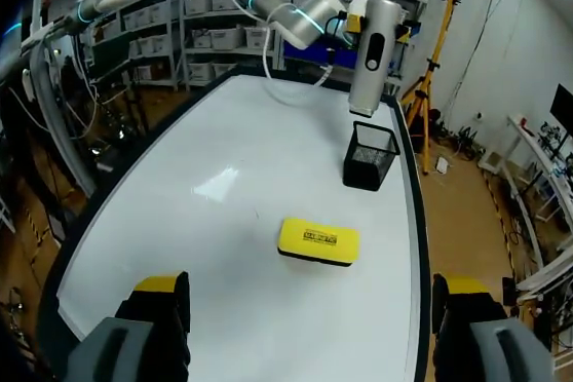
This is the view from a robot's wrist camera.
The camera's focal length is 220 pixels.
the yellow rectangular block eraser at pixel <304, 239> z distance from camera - 11.3 inches
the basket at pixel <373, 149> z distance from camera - 12.7 inches
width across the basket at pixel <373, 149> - 2.9 inches
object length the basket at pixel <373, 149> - 4.6 inches
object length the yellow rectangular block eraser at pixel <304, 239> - 4.3 inches
